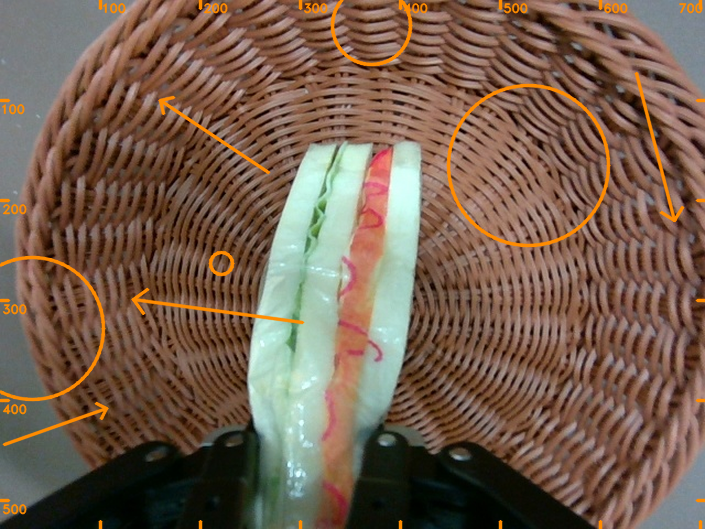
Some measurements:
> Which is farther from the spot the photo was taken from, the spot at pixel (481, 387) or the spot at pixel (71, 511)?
The spot at pixel (481, 387).
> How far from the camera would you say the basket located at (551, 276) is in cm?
Approx. 19.9 centimeters.
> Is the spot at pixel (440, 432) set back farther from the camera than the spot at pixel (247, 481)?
Yes.
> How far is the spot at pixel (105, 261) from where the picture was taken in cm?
Approx. 20.1 centimeters.
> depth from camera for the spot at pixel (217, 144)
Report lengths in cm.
Approx. 20.2 centimeters.
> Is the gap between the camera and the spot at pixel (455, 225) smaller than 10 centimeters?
No.
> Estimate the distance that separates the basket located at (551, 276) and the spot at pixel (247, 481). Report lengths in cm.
Approx. 16.2 centimeters.
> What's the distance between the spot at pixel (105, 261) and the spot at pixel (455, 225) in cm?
Approx. 16.6 centimeters.
